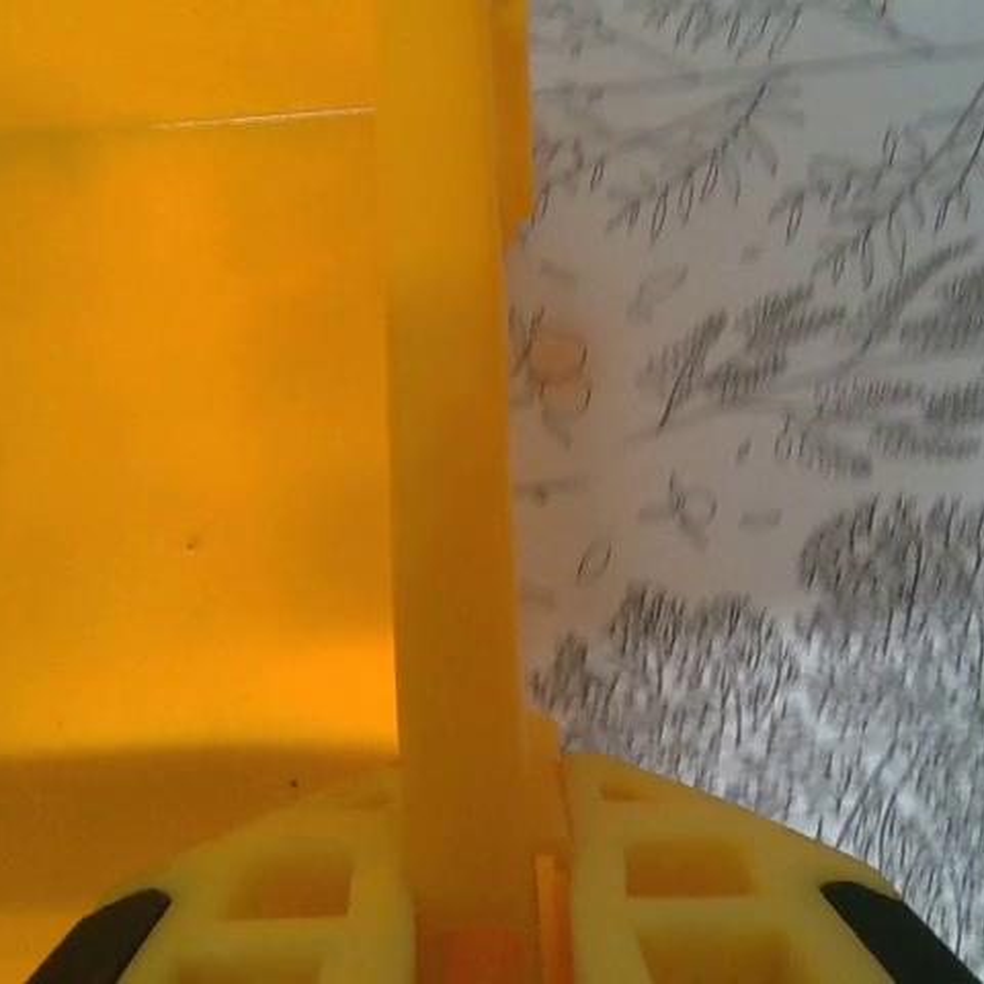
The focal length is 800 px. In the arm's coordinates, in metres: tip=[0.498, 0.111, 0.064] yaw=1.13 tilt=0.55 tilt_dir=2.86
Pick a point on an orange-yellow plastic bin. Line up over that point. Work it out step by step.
Orange-yellow plastic bin: pixel (150, 454)
Going straight down, the gripper lands at: (514, 724)
Error right in the image ≈ -0.062 m
Error up in the image ≈ 0.048 m
Image right, in the arm's axes = (cos(yaw), sin(yaw)) = (cos(1.13), sin(1.13)) = (0.427, 0.904)
Image up, in the arm's axes = (-sin(yaw), cos(yaw)) = (-0.904, 0.427)
Move = error right × image right + error up × image up = -0.062 × (0.427, 0.904) + 0.048 × (-0.904, 0.427) = (-0.070, -0.036) m
New position = tip + move = (0.498, 0.111) + (-0.070, -0.036) = (0.428, 0.075) m
Distance to move = √((-0.070)² + (-0.036)²) = 0.079 m
Lined up before moving (within 0.02 m)? 0.079 ≥ 0.02, so no
